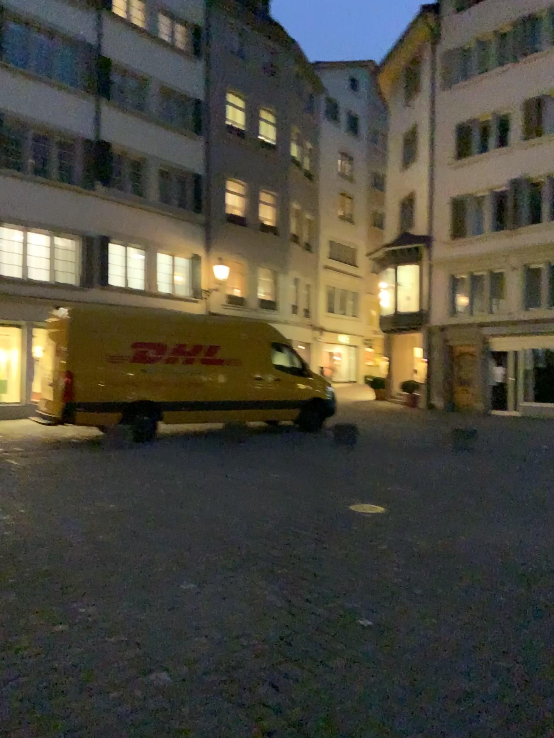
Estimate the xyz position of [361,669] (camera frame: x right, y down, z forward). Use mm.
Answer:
(375, 1361, 2701)

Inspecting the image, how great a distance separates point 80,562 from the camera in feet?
13.5

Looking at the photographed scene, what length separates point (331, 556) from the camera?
430cm

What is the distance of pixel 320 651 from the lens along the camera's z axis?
2.86 meters

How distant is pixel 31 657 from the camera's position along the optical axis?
9.16 ft

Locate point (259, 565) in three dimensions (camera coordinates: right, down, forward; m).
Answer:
(-0.11, 1.37, 4.11)

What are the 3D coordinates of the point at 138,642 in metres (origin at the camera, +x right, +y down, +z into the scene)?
(-0.66, 1.36, 2.94)

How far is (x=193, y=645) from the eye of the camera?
291 cm

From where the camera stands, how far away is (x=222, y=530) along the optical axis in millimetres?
4910

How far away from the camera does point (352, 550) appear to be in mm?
4426

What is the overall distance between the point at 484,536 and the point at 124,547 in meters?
2.74

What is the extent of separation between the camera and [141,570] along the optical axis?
396 cm

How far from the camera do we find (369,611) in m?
3.34

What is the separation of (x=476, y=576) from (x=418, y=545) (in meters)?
0.72
